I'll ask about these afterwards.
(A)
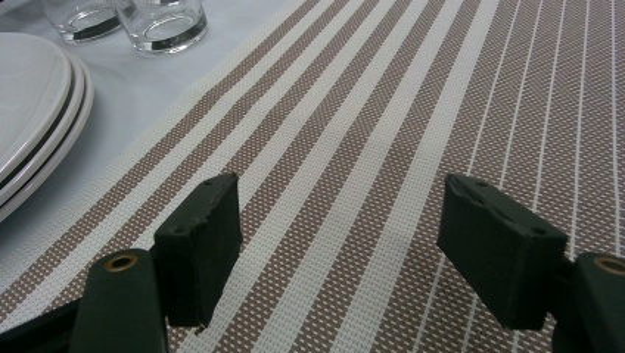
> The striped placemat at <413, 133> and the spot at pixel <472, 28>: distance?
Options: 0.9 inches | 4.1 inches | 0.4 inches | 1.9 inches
4.1 inches
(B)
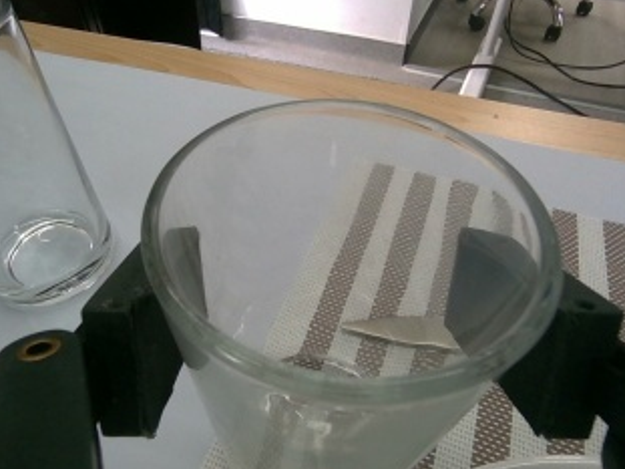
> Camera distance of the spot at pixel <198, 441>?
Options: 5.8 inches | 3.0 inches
5.8 inches
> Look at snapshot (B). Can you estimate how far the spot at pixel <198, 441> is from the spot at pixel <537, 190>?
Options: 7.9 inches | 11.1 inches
7.9 inches
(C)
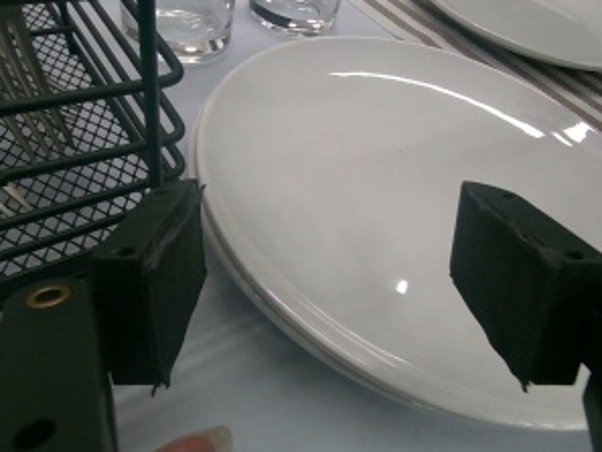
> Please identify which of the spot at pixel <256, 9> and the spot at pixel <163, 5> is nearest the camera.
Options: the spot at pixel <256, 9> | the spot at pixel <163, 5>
the spot at pixel <163, 5>
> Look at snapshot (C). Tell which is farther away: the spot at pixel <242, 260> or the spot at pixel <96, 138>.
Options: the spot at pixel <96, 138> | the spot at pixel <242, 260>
the spot at pixel <96, 138>
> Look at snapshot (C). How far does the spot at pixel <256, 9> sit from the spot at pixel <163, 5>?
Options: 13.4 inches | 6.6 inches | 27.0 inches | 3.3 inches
3.3 inches
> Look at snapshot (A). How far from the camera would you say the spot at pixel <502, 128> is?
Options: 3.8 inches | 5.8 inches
5.8 inches
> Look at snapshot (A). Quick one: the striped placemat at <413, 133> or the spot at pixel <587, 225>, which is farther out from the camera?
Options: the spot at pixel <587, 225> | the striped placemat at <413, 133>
the striped placemat at <413, 133>
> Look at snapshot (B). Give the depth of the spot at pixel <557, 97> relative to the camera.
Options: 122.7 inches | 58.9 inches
58.9 inches
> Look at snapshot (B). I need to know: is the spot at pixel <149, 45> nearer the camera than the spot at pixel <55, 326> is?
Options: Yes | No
No
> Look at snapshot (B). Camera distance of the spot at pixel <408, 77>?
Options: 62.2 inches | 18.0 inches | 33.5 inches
62.2 inches
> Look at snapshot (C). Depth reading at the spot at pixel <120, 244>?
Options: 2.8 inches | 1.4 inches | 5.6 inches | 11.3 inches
2.8 inches
